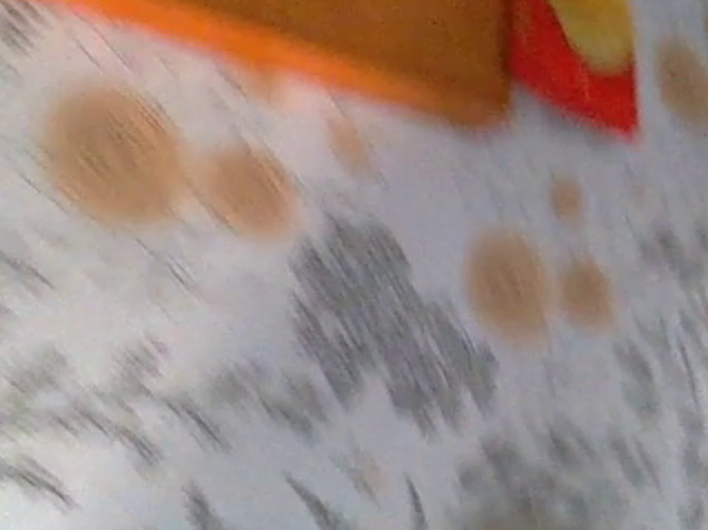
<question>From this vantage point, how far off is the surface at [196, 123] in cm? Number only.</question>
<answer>25.1</answer>
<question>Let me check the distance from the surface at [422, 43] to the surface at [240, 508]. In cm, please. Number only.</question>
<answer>16.0</answer>
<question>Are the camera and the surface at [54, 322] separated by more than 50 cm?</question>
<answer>No.</answer>
